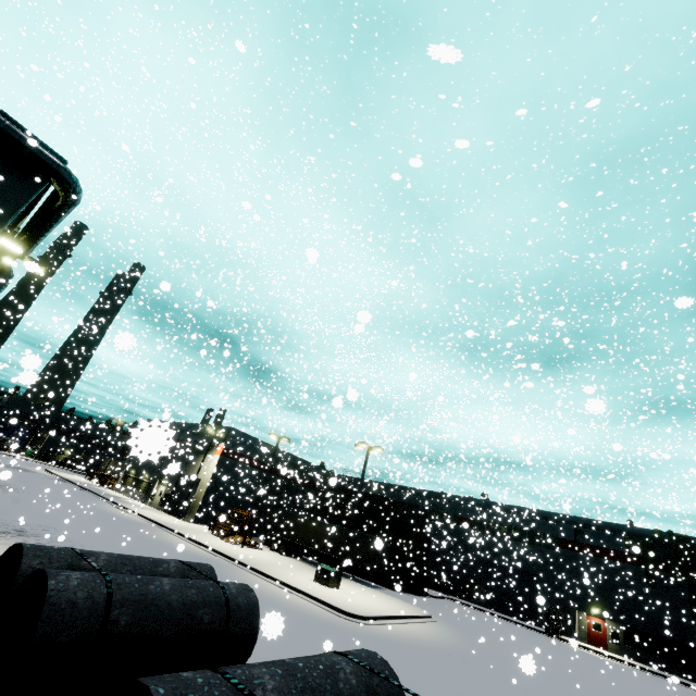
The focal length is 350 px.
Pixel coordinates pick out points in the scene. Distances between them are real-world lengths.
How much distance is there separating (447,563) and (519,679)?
28.0m

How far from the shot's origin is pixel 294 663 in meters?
2.51

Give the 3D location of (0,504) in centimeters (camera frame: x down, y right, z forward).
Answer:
(967, -2153, 2156)

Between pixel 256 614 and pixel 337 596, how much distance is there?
21.3m

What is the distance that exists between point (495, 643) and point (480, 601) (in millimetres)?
18646

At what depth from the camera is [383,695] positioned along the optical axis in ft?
9.15

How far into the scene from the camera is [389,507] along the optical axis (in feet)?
133

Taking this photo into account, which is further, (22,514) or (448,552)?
(448,552)

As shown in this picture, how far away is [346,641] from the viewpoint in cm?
1450

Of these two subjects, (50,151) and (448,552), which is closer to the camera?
(50,151)

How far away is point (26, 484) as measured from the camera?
33.3 m

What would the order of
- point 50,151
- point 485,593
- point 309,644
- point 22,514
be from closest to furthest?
point 309,644, point 50,151, point 22,514, point 485,593

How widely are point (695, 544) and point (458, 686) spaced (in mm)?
33318

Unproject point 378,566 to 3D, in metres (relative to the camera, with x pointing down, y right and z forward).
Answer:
(20.15, 2.86, 32.16)

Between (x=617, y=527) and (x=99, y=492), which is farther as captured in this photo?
(x=99, y=492)

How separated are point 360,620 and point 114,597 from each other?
19499 millimetres

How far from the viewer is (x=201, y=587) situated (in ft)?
12.6

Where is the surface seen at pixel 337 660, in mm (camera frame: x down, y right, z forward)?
(2532, -84, 2818)

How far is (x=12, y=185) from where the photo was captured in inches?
559

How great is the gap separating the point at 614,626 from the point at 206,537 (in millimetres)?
37829

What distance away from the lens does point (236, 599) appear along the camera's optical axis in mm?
4020

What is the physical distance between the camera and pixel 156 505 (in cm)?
4375

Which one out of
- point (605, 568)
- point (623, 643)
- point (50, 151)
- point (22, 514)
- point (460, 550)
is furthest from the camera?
point (460, 550)
